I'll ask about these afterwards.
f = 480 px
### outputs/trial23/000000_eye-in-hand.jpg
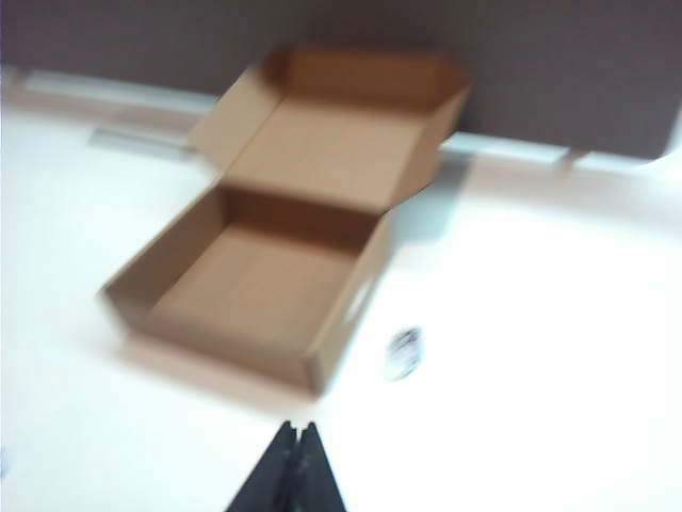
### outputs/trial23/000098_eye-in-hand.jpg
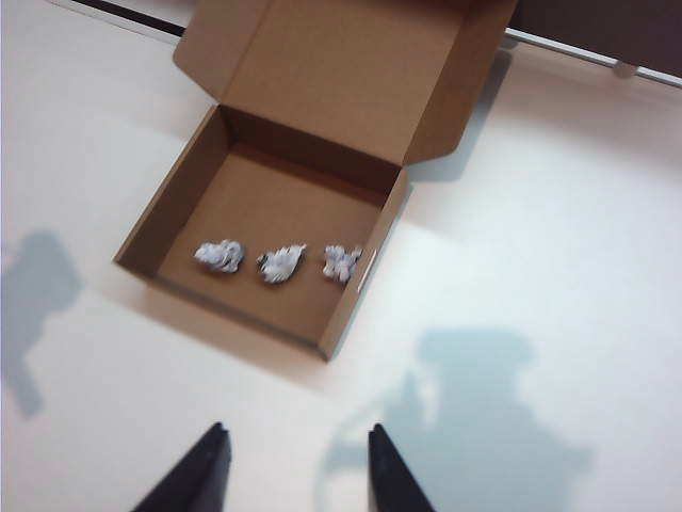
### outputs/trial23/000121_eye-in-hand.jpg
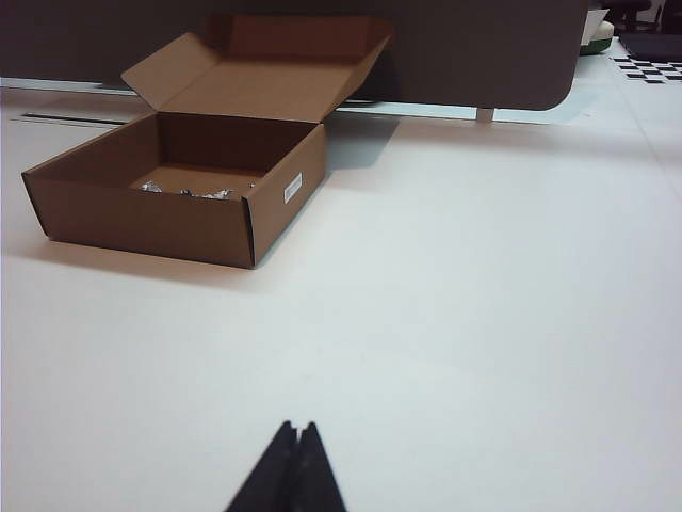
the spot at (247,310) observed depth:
347 mm.
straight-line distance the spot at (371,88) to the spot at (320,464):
674 mm.
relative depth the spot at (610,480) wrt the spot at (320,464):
152 mm.
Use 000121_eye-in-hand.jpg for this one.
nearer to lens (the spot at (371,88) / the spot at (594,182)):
The spot at (594,182).
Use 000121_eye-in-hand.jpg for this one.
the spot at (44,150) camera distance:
619 mm.
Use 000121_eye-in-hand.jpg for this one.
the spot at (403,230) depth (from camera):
437 mm.
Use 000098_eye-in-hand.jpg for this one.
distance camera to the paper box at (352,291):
397 mm.
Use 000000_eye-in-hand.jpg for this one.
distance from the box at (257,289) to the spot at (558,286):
293 mm.
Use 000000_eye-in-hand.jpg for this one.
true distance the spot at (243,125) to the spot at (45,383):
340 mm.
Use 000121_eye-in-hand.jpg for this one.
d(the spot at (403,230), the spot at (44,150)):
485 mm.
